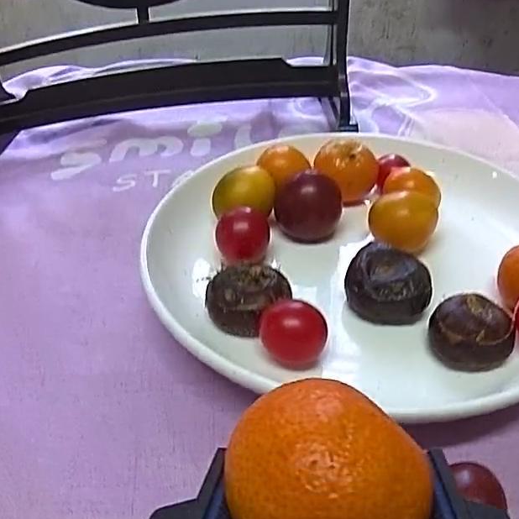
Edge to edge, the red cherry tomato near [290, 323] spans 2.9 centimeters.
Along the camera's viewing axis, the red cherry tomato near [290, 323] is 22.3 centimeters out.
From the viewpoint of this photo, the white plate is 33.8 centimeters away.
